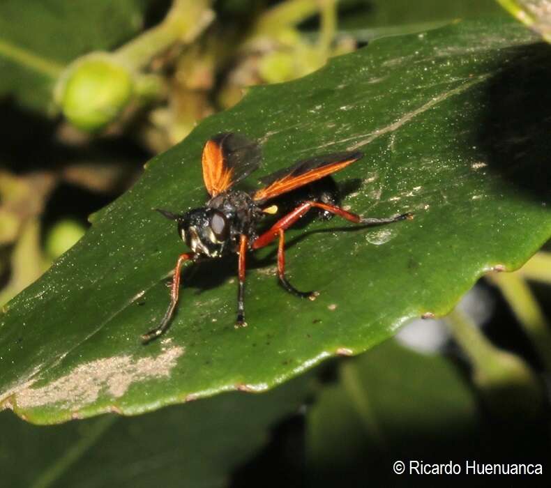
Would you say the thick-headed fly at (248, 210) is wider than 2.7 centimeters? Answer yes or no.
no
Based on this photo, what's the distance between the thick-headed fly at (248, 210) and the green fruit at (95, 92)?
2.1 centimeters
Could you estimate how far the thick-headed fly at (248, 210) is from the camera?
10.9 centimeters
